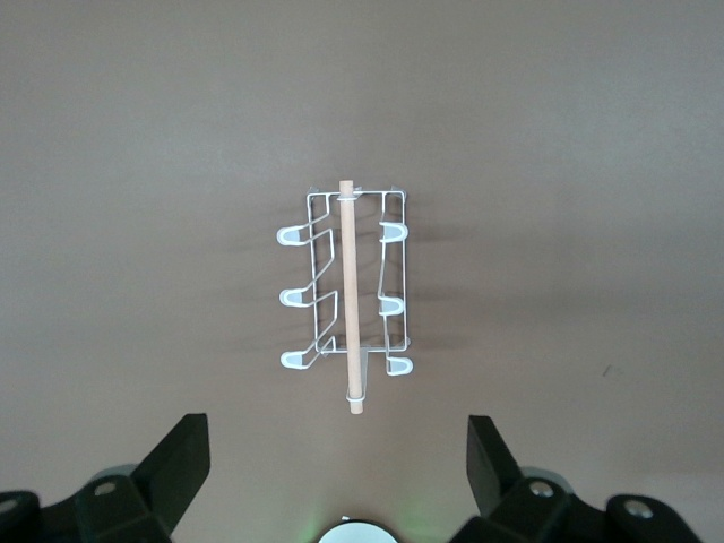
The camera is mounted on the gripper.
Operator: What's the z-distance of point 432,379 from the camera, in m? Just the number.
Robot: 0.657
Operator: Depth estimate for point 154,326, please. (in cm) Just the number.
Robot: 65.6
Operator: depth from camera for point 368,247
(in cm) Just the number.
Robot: 61.8
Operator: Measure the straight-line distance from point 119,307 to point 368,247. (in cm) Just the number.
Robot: 38.4
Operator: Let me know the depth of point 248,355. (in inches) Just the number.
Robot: 26.0
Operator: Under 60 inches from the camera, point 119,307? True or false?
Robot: True.
